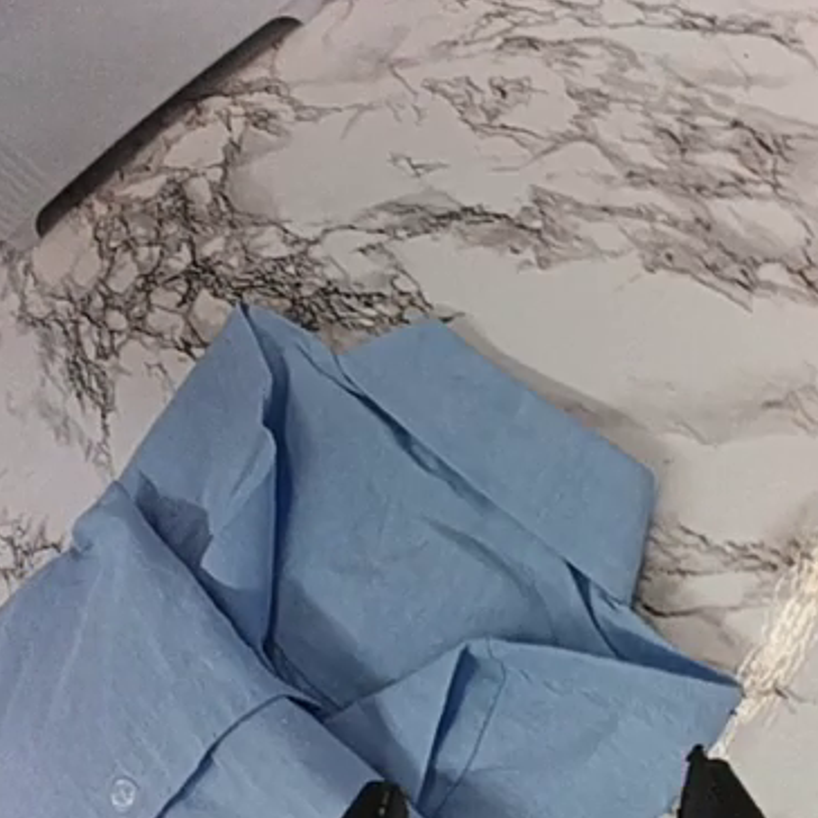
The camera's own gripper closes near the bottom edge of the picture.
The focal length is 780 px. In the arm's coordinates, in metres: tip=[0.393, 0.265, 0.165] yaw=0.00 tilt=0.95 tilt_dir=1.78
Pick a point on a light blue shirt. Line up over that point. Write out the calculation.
Light blue shirt: at (353, 571)
Where the gripper would land: (656, 790)
Offset right in the image ≈ -0.104 m
Offset up in the image ≈ 0.080 m
Image right, in the arm's axes = (cos(yaw), sin(yaw)) = (cos(0.00), sin(0.00)) = (1.000, 0.000)
Image up, in the arm's axes = (-sin(yaw), cos(yaw)) = (0.000, 1.000)
Move = offset right · image right + offset up · image up = -0.104 · (1.000, 0.000) + 0.080 · (0.000, 1.000) = (-0.104, 0.080) m
Target = tip + move = (0.393, 0.265) + (-0.104, 0.080) = (0.289, 0.345) m
Length of the move = √((-0.104)² + 0.080²) = 0.131 m
Already lined up (within 0.02 m)? 0.131 ≥ 0.02, so no
